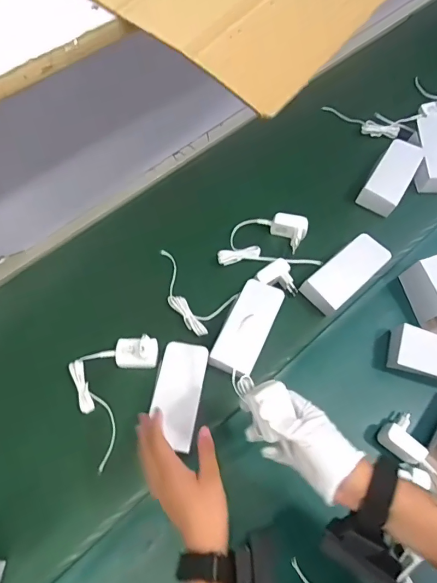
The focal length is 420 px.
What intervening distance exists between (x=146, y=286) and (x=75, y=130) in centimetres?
32.3

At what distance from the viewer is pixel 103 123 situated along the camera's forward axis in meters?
0.775

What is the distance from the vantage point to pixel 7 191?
28.31 inches

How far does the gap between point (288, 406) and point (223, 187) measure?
1.508 feet

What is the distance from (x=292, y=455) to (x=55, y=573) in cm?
36.8

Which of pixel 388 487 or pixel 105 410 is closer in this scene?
pixel 388 487

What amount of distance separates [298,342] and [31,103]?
1.970ft

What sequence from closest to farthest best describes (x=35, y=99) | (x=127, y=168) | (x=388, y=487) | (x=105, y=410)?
(x=388, y=487) < (x=105, y=410) < (x=35, y=99) < (x=127, y=168)

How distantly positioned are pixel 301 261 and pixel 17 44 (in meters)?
0.519

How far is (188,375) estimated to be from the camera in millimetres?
583

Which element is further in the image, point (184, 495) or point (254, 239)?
point (254, 239)

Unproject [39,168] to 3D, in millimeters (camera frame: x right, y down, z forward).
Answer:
(-321, -220, 743)

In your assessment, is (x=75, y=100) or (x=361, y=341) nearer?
(x=361, y=341)

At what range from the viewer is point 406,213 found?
0.765m

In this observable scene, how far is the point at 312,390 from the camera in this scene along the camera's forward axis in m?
0.633

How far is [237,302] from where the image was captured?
64.5 cm

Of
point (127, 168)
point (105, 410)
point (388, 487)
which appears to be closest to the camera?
point (388, 487)

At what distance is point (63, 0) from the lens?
0.275 metres

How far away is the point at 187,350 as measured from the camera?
59.7 cm

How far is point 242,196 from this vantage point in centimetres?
77.0

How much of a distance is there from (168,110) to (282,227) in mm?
327

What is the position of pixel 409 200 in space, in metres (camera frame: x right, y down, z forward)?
(0.352, -0.167, 0.767)

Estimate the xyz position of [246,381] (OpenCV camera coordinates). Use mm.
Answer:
(33, 107, 494)
